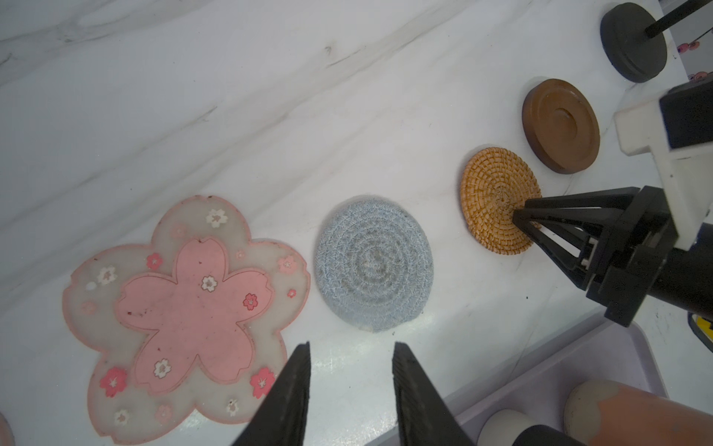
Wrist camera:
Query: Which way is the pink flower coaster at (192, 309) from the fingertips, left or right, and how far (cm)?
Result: left 11.4 cm
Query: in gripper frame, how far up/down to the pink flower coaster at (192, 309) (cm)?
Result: down 4.7 cm
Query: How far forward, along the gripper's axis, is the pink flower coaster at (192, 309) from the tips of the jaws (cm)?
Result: 6.9 cm
